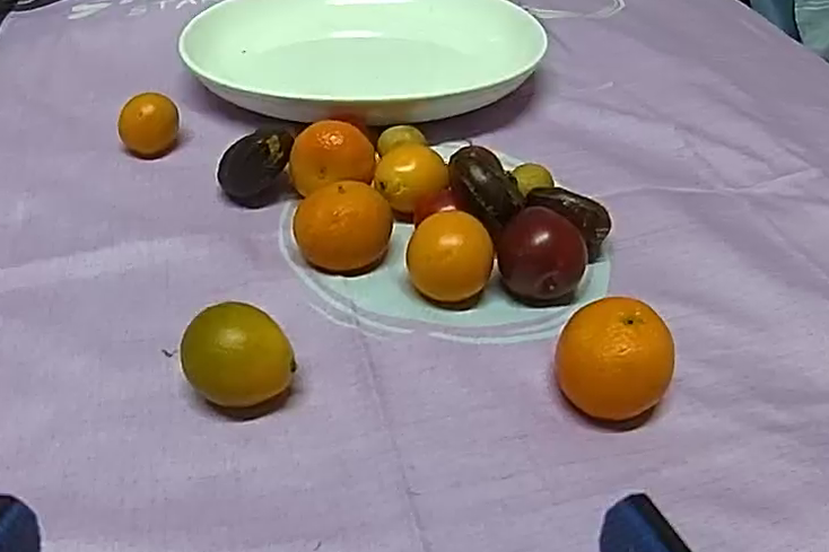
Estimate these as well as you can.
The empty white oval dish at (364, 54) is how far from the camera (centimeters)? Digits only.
48.8
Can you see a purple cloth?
Yep.
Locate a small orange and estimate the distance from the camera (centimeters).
(149, 124), 38.5 cm
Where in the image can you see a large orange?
(614, 359)
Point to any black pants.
No black pants in view.
